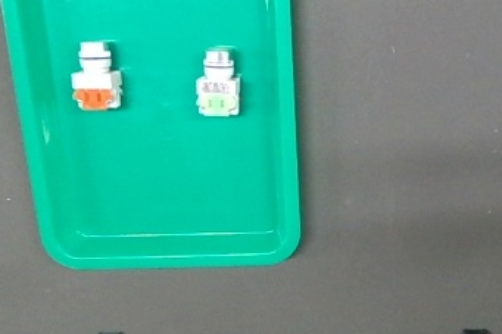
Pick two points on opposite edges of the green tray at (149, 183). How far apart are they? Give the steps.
Physical size ≈ 26.3 cm
Edges: (18, 101), (293, 88)
Size in the image = √((293 - 18)² + (101 - 88)²) = 275 px
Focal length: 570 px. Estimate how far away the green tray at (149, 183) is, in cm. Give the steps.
Depth = focal length · physical size / size in the image = 570 · 26.3 / 275 = 54.5 cm
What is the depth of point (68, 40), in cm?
55.1
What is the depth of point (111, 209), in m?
0.594
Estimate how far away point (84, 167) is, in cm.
58.2
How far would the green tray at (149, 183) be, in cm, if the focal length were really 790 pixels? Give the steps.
Depth = focal length · physical size / size in the image = 790 · 26.3 / 275 = 75.6 cm
